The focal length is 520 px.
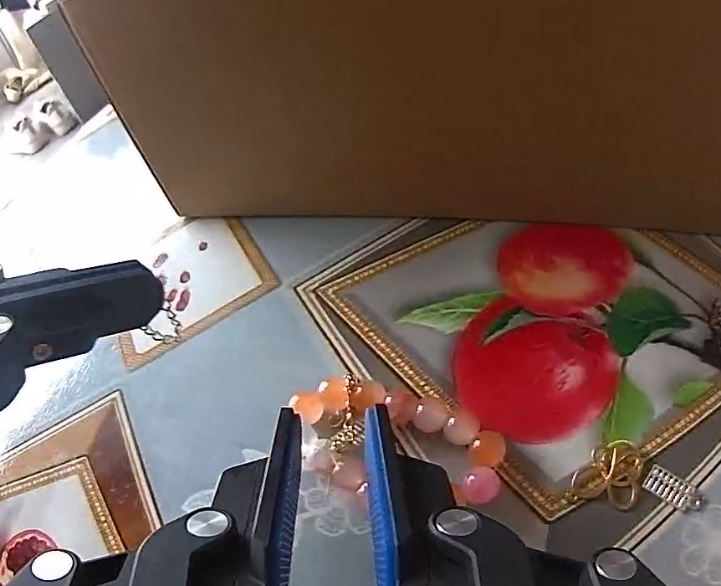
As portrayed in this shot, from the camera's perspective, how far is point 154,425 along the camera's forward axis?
15.8 cm

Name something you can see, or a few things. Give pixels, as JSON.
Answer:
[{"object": "orange bead bracelet", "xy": [409, 420]}]

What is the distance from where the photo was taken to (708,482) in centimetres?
11.1

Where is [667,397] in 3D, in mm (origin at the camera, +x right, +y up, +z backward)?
(90, -30, -129)

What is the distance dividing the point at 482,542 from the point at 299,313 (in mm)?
115

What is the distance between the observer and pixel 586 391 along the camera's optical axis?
0.136 metres

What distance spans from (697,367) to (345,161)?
5.26 inches

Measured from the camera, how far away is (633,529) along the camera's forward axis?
0.109 meters

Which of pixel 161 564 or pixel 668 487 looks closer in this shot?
pixel 161 564

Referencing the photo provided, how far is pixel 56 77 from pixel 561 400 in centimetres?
152.9

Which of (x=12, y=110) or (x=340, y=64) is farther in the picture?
(x=12, y=110)

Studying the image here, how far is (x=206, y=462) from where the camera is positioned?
0.482 feet

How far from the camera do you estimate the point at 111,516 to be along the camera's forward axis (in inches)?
5.50

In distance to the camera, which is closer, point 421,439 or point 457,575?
point 457,575

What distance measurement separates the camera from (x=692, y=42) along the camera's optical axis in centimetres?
10.3

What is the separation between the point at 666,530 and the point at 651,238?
10.1 centimetres

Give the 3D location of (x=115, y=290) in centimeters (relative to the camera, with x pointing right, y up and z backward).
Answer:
(-6.6, 0.1, -12.7)

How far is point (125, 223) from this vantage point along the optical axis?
23.1cm
